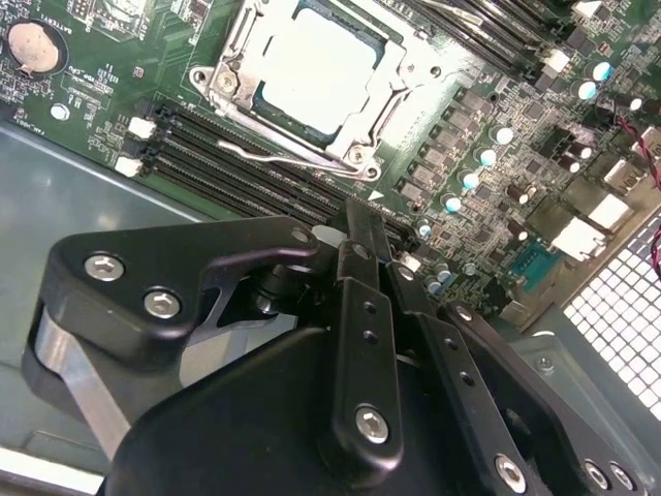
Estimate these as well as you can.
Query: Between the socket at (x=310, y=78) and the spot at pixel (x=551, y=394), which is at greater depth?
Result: The socket at (x=310, y=78).
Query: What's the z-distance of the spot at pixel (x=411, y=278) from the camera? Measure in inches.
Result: Roughly 4.9 in.
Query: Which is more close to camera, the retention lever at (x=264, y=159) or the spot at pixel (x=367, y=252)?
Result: The spot at pixel (x=367, y=252).
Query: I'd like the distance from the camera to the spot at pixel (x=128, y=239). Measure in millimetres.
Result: Roughly 80 mm.
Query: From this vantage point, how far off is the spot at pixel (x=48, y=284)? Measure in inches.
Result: Roughly 2.7 in.
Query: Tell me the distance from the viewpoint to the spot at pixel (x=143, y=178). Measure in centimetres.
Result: Roughly 21.0 cm.
